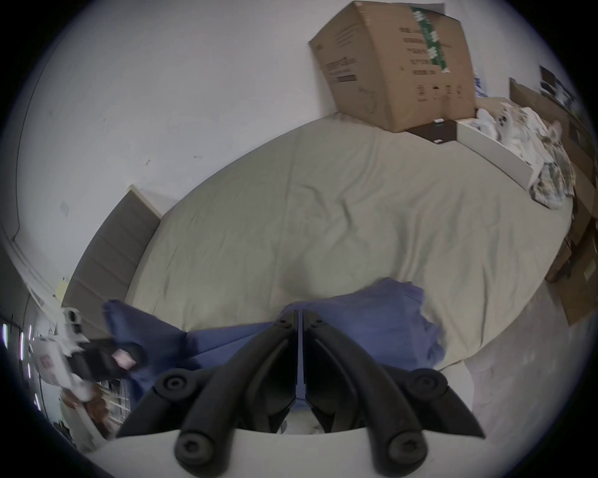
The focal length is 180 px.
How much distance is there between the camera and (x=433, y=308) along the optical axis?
17.6 cm

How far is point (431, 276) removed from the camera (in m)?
0.202

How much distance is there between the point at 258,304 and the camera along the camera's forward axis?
0.293 metres

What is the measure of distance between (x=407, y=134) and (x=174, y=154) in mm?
1289

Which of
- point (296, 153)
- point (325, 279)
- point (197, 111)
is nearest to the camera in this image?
point (325, 279)

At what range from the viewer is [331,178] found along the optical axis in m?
0.438

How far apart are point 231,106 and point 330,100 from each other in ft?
1.954

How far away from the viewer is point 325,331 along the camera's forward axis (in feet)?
0.258

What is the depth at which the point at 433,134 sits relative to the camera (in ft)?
1.313

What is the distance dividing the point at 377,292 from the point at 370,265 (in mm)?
47

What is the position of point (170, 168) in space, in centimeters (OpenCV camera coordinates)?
(-89.1, -49.3, 95.1)

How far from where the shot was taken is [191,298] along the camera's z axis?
0.378 meters

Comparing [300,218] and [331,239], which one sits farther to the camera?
[300,218]

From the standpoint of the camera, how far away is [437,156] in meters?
0.337

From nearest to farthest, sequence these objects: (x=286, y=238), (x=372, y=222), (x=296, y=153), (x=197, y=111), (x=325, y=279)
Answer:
(x=325, y=279)
(x=372, y=222)
(x=286, y=238)
(x=296, y=153)
(x=197, y=111)

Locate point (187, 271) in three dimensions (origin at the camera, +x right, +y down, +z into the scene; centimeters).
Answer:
(-33.1, 9.6, 45.5)

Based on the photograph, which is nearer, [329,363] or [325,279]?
[329,363]

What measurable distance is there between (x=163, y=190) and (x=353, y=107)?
4.449ft

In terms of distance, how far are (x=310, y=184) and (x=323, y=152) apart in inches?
7.54

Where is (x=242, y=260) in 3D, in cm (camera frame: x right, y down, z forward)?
(-12.7, 4.7, 38.3)

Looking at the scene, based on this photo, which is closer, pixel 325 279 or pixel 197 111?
pixel 325 279

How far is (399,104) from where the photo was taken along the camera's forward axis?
0.413 m

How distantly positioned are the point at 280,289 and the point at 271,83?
1.079 metres
